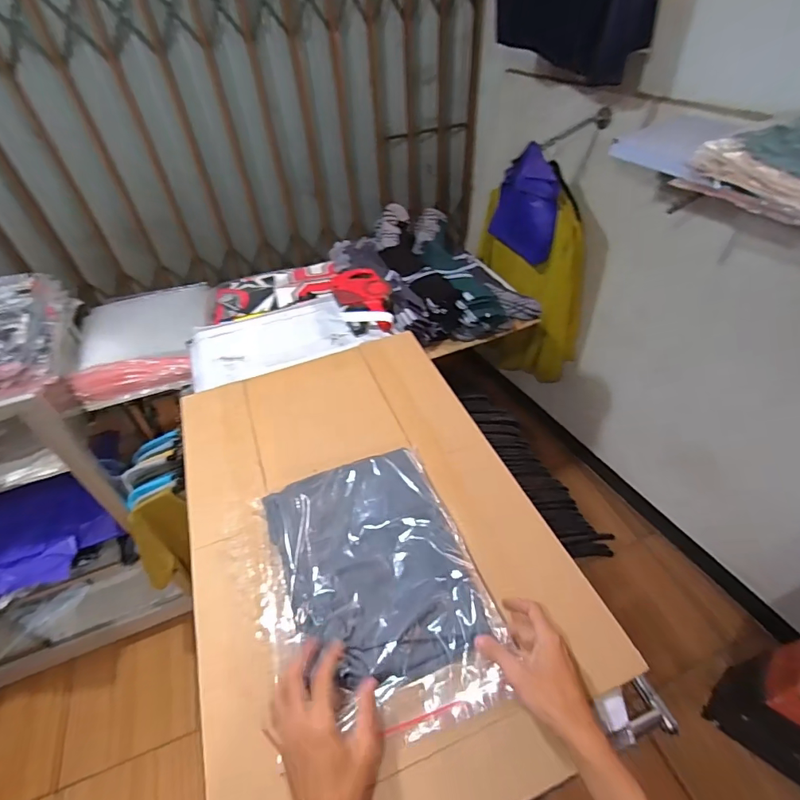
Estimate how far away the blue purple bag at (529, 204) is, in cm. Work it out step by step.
Opposite edges: (541, 146), (509, 249)
Real size ≈ 35.7 cm
Size in the image = √((541 - 509)² + (249 - 146)²) = 108 px
Focal length ≈ 450 px
Distance from the camera = focal length × real size / size in the image = 450 × 35.7 / 108 = 148.8 cm
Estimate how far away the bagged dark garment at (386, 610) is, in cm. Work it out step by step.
Opposite edges: (310, 475), (438, 730)
Real size ≈ 38.4 cm
Size in the image = √((438 - 310)² + (730 - 475)²) = 285 px
Distance from the camera = focal length × real size / size in the image = 450 × 38.4 / 285 = 60.6 cm
